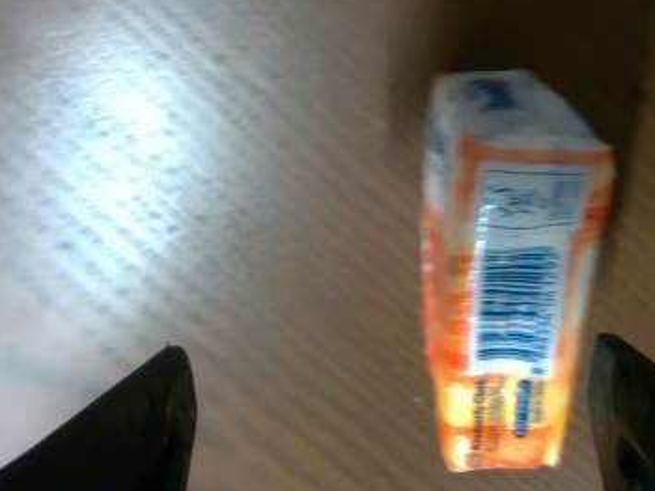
### Which side edge, left or right, could the barcode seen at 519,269 reach with the shorter sideways trip?
right

### If the image were displayed upside down on a monitor, which of the barcode or the orange Kleenex packet seen at 519,163 would a viewer see further down the screen?
the orange Kleenex packet

### Measured horizontally, which side edge of the photo is a shorter distance from the orange Kleenex packet seen at 519,163: right or left?
right

